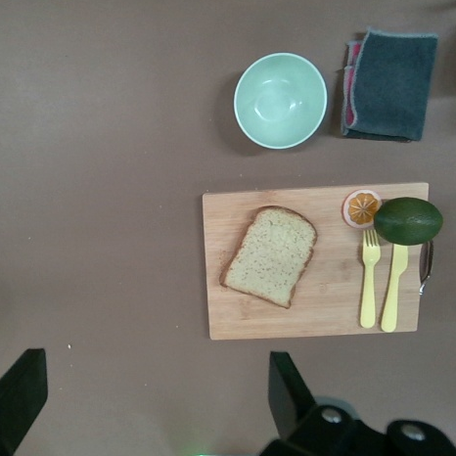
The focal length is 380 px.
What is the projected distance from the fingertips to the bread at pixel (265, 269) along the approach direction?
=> 0.409 m
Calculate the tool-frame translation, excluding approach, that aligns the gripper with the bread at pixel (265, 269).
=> 0.136 m right, 0.060 m down
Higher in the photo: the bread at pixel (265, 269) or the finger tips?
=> the bread at pixel (265, 269)
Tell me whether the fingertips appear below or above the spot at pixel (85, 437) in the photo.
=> above
